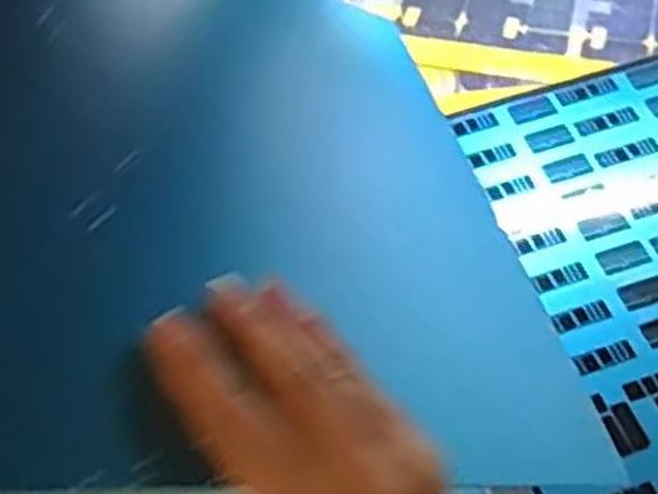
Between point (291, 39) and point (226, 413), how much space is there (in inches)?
17.02

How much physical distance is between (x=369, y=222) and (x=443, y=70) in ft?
0.650

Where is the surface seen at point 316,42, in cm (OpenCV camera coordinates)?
(-0.6, -14.2, 67.9)

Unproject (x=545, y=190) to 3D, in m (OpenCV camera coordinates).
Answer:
(0.174, -0.045, 0.740)

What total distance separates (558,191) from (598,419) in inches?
8.27

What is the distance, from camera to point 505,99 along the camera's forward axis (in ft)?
2.615

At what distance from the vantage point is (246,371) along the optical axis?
0.308m

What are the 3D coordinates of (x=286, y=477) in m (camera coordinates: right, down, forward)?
(-0.013, 0.072, 0.287)

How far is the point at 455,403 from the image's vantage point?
62.7cm

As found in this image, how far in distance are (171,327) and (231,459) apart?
0.050m

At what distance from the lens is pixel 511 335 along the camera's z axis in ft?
2.103

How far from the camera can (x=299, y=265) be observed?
709 mm

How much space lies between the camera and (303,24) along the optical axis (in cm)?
68.0

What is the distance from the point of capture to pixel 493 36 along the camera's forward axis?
0.853m

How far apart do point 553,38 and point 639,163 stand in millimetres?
165

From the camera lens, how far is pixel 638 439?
1.934 feet

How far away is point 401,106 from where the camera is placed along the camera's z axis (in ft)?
2.226

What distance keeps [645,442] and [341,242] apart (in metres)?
0.261
